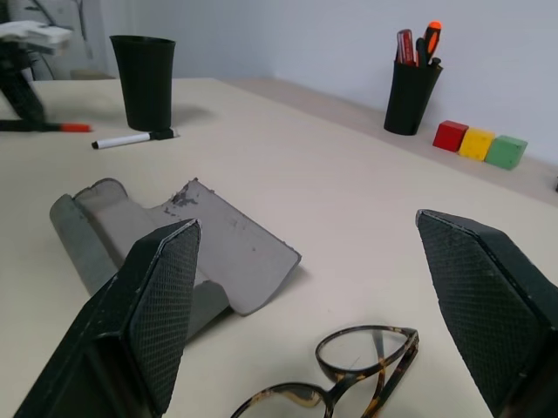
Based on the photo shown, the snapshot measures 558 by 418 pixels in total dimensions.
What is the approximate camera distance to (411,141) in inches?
23.47

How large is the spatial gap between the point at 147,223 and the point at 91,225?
0.139 ft

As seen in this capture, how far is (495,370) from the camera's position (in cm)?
6.7

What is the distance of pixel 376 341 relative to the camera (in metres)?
0.203

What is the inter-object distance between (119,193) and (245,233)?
0.111 m

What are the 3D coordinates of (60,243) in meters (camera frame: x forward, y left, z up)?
(0.255, 0.162, -0.027)

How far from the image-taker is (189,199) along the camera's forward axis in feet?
1.021

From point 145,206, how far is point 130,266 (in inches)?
10.09

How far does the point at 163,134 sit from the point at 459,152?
46.7 cm

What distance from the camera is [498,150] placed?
53.3 centimetres

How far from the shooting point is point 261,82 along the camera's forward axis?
87.8 centimetres

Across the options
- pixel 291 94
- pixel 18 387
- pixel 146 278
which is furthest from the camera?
pixel 291 94

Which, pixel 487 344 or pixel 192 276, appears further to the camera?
pixel 192 276

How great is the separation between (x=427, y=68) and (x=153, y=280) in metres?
0.616

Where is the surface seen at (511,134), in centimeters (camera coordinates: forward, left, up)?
(61.4, -42.1, 13.1)

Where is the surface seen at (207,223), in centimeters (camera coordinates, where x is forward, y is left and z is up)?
(28.4, 5.7, -1.3)

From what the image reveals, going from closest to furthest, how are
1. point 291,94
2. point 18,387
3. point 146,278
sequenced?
point 146,278 → point 18,387 → point 291,94

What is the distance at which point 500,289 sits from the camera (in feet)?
0.214

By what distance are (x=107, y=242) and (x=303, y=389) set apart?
0.151m

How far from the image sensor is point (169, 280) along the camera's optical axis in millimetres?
76

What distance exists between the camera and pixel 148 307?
0.065m

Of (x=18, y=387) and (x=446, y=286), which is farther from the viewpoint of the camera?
(x=18, y=387)

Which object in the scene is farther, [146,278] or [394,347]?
[394,347]
